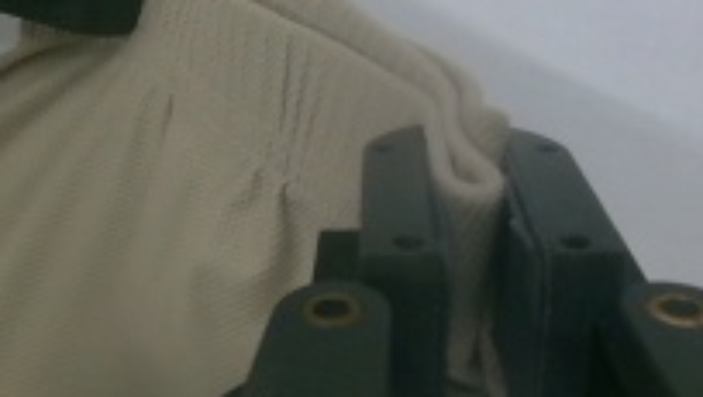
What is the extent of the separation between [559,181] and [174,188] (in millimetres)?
88

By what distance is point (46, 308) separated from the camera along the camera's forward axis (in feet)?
0.49

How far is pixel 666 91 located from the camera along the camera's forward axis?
13.8 cm

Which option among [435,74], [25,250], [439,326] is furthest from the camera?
[25,250]

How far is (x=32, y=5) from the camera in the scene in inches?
6.22

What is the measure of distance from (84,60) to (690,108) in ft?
0.44

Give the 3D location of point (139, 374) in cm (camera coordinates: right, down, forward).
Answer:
(-3.7, 3.0, 13.5)

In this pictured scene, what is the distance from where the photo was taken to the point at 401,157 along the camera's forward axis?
100 millimetres

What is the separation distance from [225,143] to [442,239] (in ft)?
0.26

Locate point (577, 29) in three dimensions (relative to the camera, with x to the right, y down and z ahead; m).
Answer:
(0.046, -0.035, 0.150)

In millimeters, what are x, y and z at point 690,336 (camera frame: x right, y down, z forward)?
(30, 12, 65)

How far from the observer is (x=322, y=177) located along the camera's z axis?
0.446ft

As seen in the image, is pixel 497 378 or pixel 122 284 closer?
pixel 497 378

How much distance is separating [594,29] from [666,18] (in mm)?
14

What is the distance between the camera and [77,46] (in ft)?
0.59

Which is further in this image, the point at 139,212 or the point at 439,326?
the point at 139,212

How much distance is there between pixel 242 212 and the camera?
0.14 metres

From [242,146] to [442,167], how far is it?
0.06 m

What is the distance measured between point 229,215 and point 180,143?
0.087 ft

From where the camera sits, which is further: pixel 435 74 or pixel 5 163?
pixel 5 163

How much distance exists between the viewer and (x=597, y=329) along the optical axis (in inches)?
2.95

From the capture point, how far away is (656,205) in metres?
0.13

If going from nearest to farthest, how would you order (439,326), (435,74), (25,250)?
(439,326)
(435,74)
(25,250)
